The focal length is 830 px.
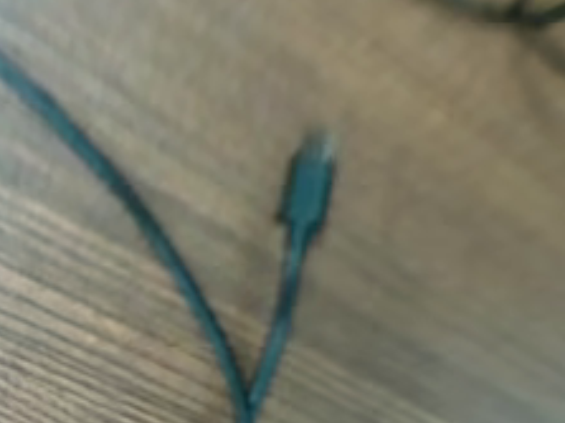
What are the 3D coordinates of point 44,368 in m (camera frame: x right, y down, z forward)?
(-0.047, 0.032, 0.178)

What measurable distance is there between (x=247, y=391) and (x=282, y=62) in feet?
0.25

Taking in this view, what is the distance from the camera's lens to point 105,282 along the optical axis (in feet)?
0.60

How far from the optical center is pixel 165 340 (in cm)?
18.5

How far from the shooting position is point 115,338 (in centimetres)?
18.2

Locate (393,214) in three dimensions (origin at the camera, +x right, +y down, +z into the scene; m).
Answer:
(0.028, 0.001, 0.203)

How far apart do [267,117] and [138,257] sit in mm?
42

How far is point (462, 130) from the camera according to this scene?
0.689 ft

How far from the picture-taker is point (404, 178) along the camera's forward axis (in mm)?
204

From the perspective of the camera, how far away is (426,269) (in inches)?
8.09

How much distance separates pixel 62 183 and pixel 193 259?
31 millimetres

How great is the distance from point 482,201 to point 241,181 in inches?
2.52

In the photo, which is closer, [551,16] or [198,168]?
[198,168]

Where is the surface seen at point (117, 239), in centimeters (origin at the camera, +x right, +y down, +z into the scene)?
(-3.3, 0.6, 18.3)

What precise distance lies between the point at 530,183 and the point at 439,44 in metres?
0.04

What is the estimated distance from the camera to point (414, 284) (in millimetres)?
204

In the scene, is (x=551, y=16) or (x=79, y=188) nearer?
(x=79, y=188)

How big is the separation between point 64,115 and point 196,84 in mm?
28

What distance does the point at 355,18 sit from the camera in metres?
0.20

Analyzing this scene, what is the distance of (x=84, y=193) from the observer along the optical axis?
181 millimetres
